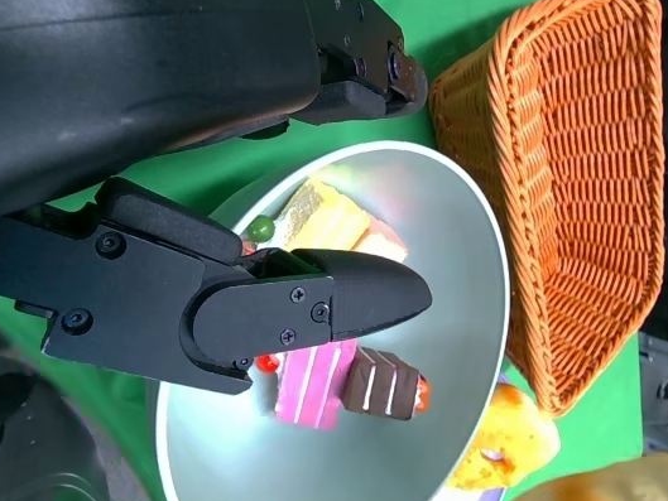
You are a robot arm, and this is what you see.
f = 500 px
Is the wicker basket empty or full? The part of the wicker basket in view looks empty.
What is the depth value of the spot at pixel (393, 307)? Use a full sentence. The camera is separated from the spot at pixel (393, 307) by 121 mm.
Is it the bowl at (469, 298) or the basket at (576, 147) that's closer to the camera? Use a full sentence. When the bowl at (469, 298) and the basket at (576, 147) are compared by distance to the camera, the closer is the bowl.
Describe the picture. A black robotic gripper reaches over a pale bowl holding small toy-like cakes, with an orange-brown wicker basket beside it on a green surface.
What's the depth to the yellow bread at (503, 443)? Use a full sentence. In camera coordinates, the yellow bread at (503, 443) has a depth of 361 mm.
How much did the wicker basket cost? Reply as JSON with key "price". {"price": "can't tell from the photo"}
